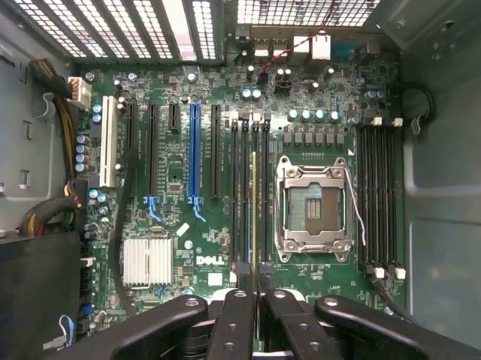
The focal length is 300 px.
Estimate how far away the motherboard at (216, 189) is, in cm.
28.8
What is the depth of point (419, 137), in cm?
27.5
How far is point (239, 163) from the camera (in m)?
0.288
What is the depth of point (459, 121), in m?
0.227
